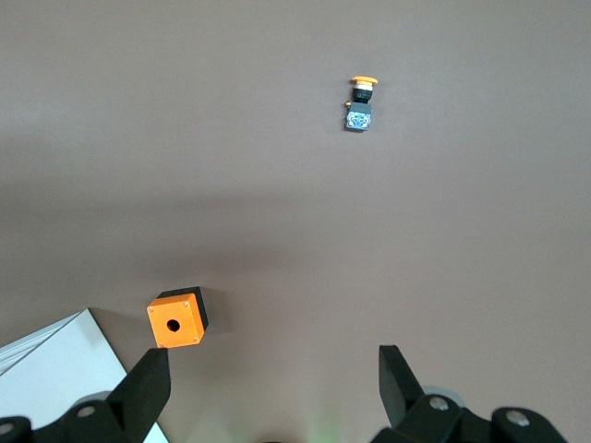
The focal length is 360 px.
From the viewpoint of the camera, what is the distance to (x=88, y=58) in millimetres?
556

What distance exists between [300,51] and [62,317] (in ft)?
2.057

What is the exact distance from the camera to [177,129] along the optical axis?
0.577 metres

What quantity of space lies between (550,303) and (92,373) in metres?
0.798

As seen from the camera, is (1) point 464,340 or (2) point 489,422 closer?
(2) point 489,422

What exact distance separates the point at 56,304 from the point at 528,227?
842 millimetres

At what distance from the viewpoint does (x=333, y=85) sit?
55.8 cm

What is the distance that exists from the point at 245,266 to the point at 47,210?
0.352 meters

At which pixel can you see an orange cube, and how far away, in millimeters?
(177, 320), 578 millimeters

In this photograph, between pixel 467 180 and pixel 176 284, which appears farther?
pixel 176 284

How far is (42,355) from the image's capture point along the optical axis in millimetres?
513

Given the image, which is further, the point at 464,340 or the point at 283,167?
the point at 464,340

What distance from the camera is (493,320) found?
63.6 centimetres

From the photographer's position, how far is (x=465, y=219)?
59.8 centimetres

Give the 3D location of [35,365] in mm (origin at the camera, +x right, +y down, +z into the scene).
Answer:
(-368, 199, 496)

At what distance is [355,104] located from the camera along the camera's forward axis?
0.540 metres

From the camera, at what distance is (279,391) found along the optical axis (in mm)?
675

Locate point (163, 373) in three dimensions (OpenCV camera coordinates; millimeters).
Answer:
(-56, 63, 148)
